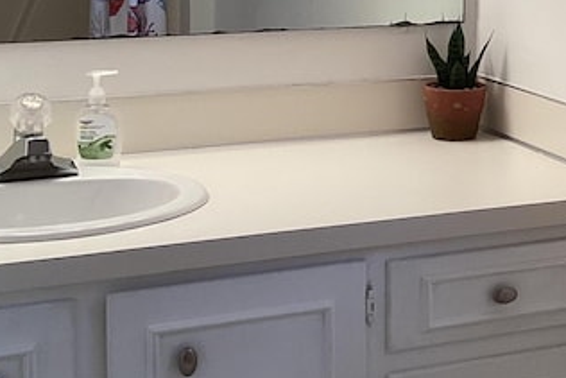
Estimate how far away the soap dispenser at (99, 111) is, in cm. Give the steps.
Edge pixels: (99, 69), (98, 164)
Physical size: about 15.3 cm
Size in the image = sqrt((99 - 98)^2 + (164 - 69)^2) = 95 px
Focal length: about 1220 px
Depth = focal length * physical size / size in the image = 1220 * 15.3 / 95 = 196.5 cm
